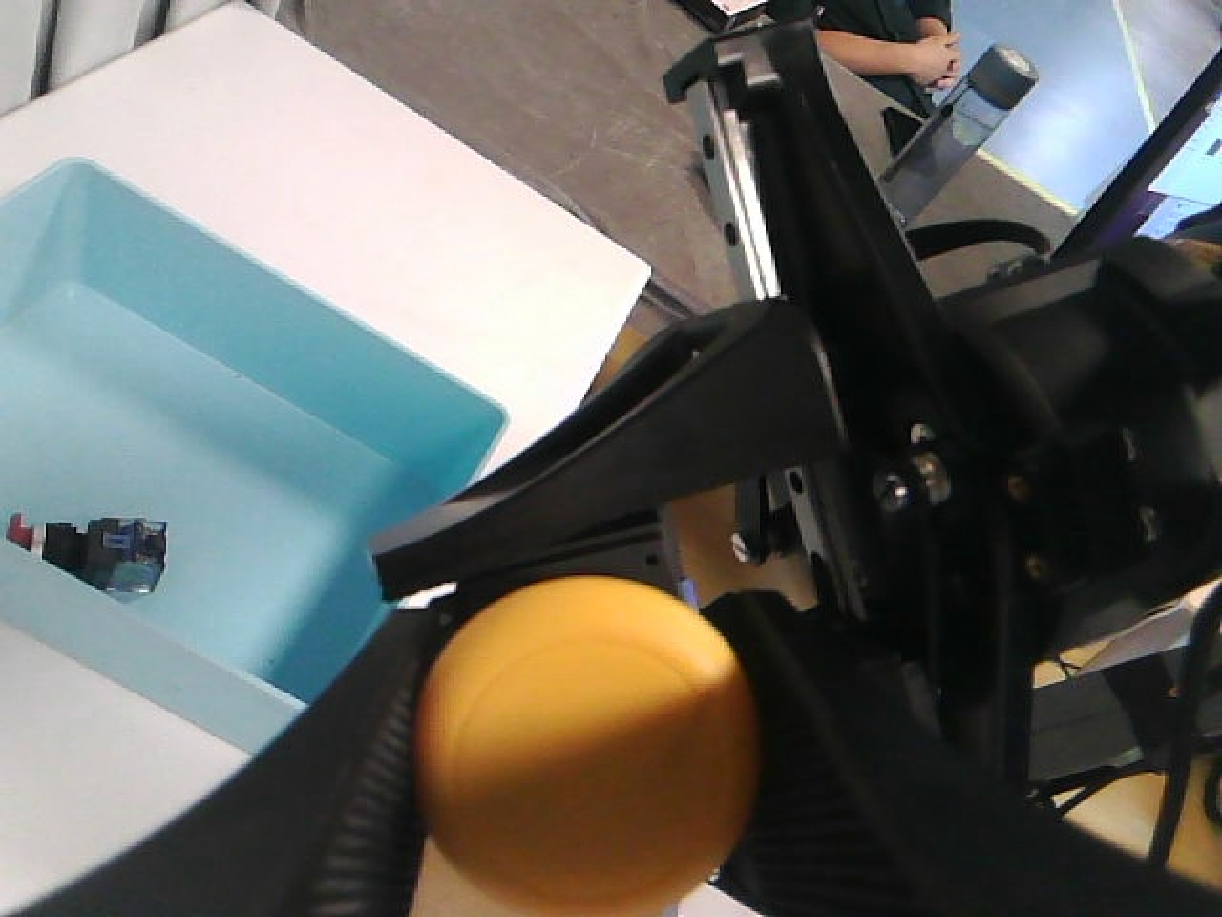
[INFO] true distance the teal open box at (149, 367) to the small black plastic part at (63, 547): 15.7 centimetres
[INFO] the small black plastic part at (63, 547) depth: 50.7 centimetres
